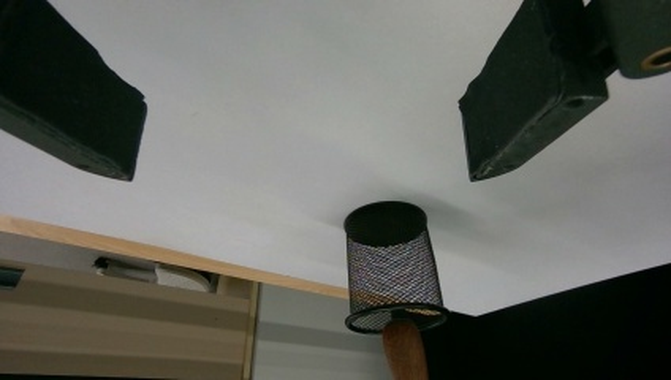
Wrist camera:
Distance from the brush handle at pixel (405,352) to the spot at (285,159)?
19.3 centimetres or so.

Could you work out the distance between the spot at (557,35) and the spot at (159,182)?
Close to 29.4 centimetres.

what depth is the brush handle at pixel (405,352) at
29.5 centimetres or so.

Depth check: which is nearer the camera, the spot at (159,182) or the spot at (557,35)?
The spot at (557,35), by the look of it.

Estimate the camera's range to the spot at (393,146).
The spot at (393,146) sits about 25.5 centimetres away.

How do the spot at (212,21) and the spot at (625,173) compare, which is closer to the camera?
That would be the spot at (212,21).

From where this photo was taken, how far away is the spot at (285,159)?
It's roughly 26.4 centimetres from the lens.

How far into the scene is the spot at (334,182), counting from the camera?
Roughly 29.2 centimetres from the viewpoint.

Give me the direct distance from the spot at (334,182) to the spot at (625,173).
They're about 24.5 centimetres apart.

